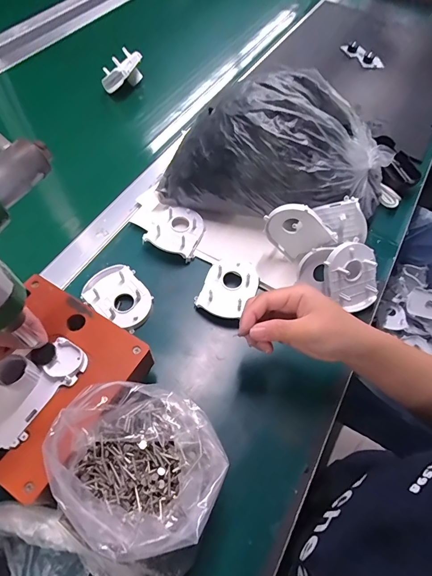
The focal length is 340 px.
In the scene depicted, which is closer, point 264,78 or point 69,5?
point 264,78

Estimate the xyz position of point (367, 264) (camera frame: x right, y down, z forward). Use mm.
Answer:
(180, -28, 407)

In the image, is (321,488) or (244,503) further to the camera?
(321,488)

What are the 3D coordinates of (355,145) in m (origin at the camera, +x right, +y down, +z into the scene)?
(0.172, -0.176, 0.422)

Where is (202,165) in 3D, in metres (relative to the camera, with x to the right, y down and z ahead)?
(-0.017, -0.156, 0.434)

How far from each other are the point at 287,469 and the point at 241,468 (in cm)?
4.6

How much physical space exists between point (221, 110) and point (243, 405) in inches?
14.05

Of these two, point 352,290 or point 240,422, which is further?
point 352,290

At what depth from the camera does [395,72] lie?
83.1 centimetres

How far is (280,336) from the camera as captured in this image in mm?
300

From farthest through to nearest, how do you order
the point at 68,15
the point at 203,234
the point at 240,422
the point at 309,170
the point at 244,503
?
the point at 68,15
the point at 203,234
the point at 309,170
the point at 240,422
the point at 244,503

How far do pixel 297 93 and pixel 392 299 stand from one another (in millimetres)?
592

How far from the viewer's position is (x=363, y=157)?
1.403 feet

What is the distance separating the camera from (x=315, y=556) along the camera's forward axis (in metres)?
0.270

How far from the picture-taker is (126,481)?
0.252 m

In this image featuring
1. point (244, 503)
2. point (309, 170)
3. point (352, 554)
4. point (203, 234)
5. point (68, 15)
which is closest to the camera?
point (352, 554)

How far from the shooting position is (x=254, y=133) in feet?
1.338

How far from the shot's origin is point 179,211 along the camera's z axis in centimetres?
47.9

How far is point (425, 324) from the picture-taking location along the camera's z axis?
820 millimetres

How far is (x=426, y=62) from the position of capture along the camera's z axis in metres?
0.748

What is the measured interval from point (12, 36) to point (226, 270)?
715 millimetres

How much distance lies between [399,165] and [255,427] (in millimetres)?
461

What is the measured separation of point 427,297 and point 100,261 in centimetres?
73.6
